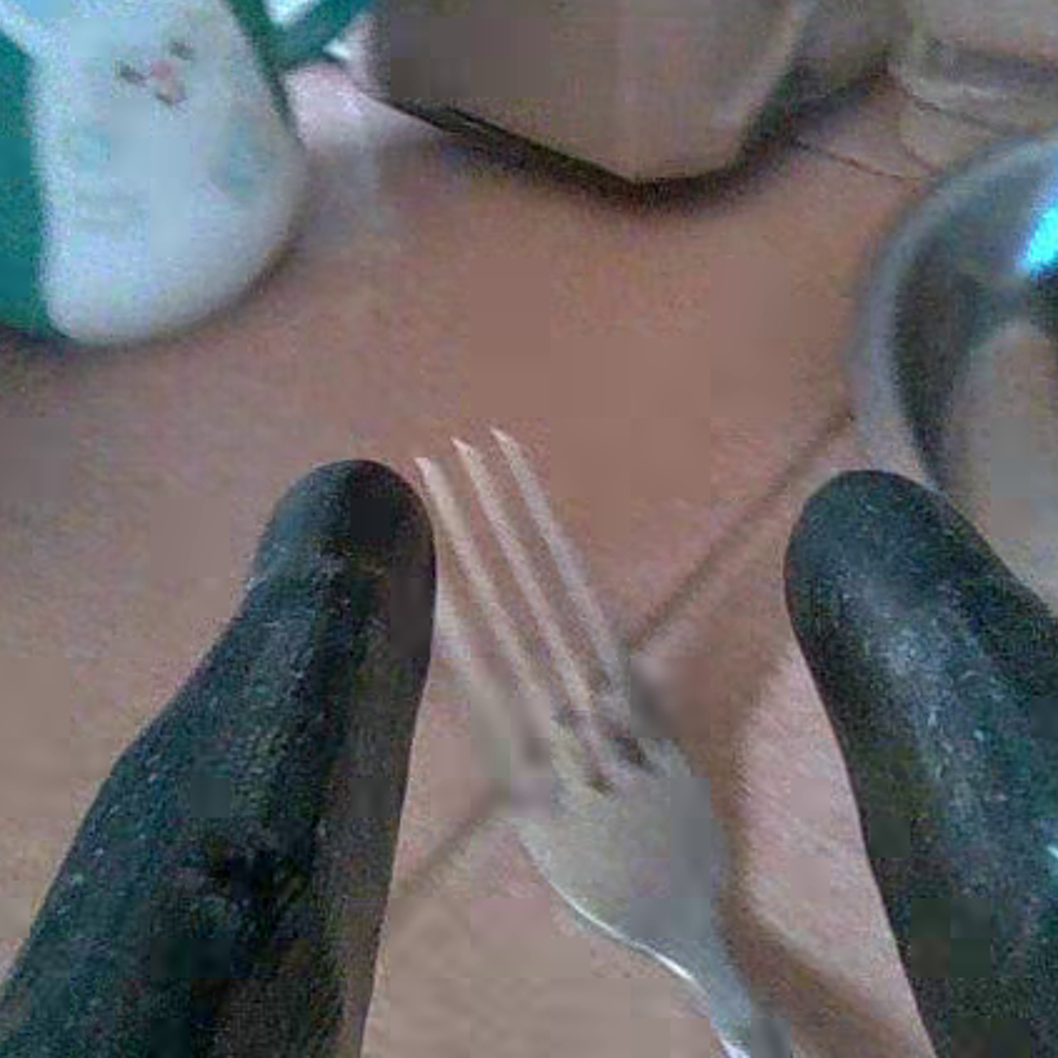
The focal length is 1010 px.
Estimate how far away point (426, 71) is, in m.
0.222
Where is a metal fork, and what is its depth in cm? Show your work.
Pixel: (619, 831)
Opposite edges: (514, 806), (657, 728)
Size in the image = sqrt((657 - 514)**2 + (806 - 728)**2) = 163 px
Real size ~ 2.1 cm
Distance = focal length * real size / size in the image = 1010 * 2.1 / 163 = 13.0 cm
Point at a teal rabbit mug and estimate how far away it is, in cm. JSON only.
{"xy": [41, 51], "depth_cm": 14.6}
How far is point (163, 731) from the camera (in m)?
0.065
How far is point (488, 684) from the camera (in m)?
0.141
